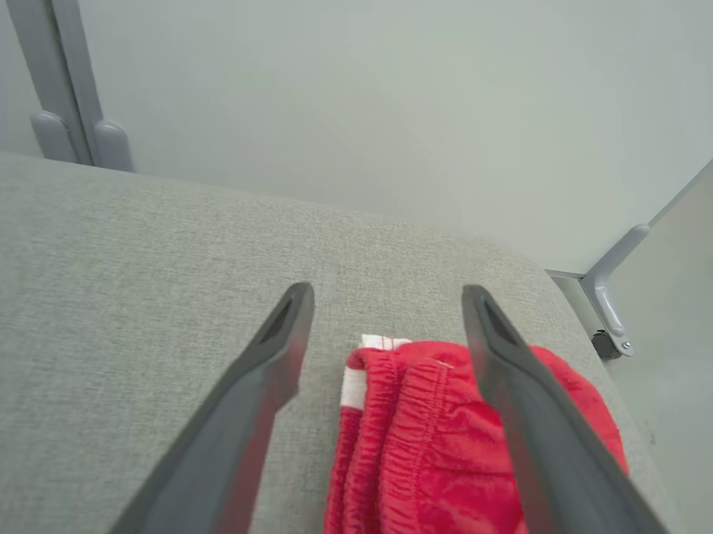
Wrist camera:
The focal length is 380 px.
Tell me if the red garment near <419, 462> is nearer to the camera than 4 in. No
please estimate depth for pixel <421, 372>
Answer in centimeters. Looks like 16.5 cm.
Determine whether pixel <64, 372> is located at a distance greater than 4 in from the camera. Yes
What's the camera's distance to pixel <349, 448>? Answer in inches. Roughly 6.6 in.
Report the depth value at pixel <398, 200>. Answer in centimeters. It's 65.3 cm away.
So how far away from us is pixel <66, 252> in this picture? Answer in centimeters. Maybe 22.1 cm.
